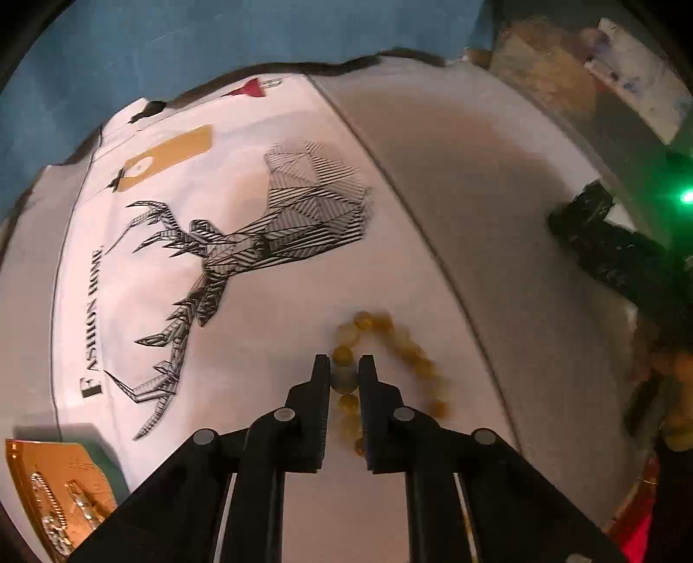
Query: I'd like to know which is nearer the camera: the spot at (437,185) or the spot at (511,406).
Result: The spot at (511,406).
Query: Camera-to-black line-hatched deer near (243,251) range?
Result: Approx. 16 centimeters.
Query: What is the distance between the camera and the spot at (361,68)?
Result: Approx. 28 centimeters.
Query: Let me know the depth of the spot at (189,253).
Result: Approx. 15 centimeters.
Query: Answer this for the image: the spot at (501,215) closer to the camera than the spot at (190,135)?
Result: Yes.
